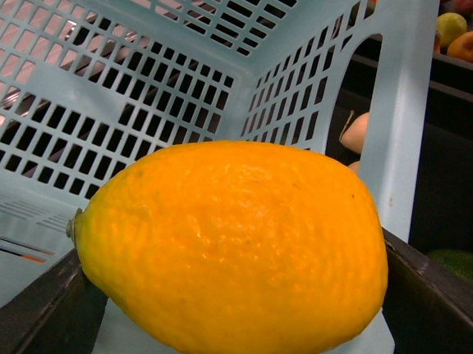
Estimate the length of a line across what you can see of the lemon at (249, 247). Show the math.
Actual span ~ 7.1 cm
Opposite edges: (76, 247), (384, 247)
Span in the image = 384 - 76 = 308 px
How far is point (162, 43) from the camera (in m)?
0.329
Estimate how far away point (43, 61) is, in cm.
30.1
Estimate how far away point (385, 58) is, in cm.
18.0
